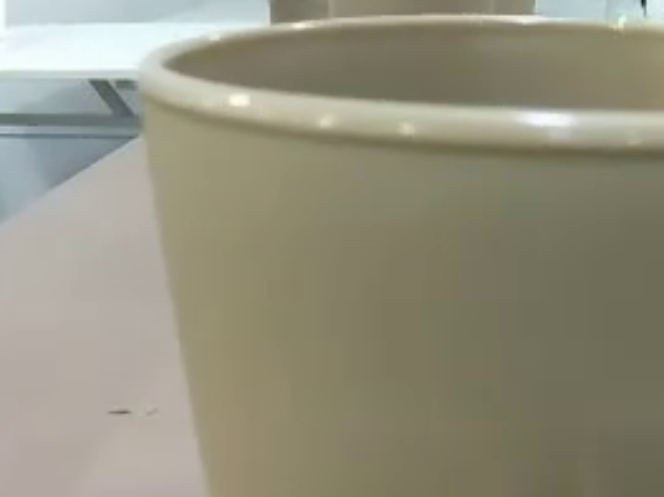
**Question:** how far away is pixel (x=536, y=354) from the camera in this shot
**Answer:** 0.060 metres

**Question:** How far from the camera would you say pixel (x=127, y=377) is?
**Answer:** 0.371 metres

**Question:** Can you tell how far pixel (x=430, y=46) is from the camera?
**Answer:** 0.117 metres

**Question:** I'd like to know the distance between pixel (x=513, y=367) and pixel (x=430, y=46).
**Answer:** 0.066 metres

